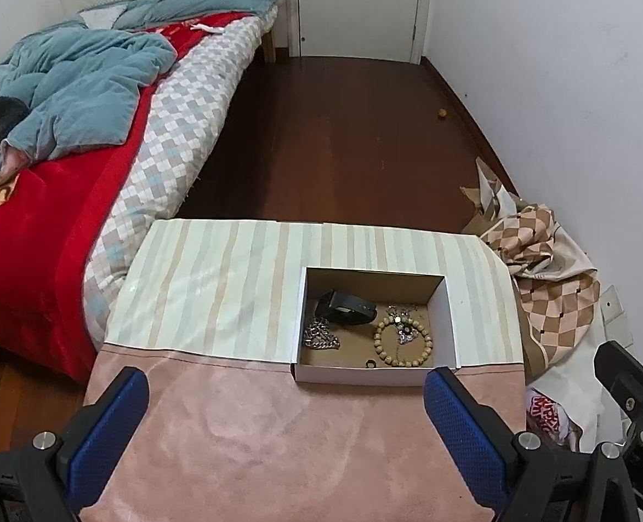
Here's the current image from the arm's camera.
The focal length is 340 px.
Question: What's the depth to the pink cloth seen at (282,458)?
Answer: It's 319 mm away.

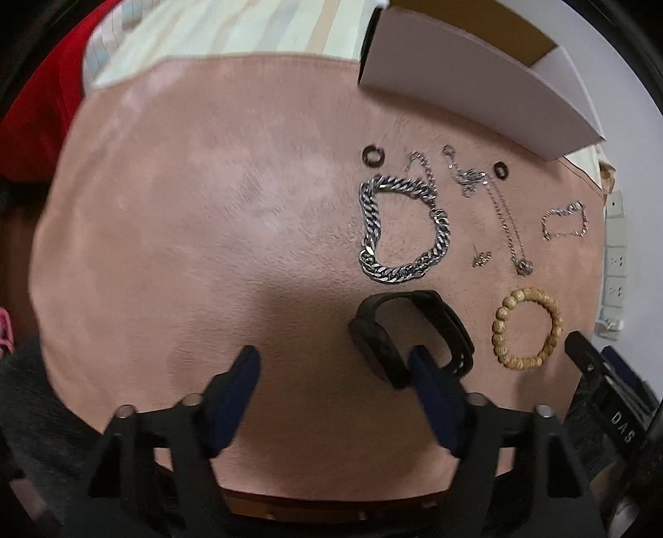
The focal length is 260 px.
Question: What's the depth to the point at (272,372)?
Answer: It's 116 mm away.

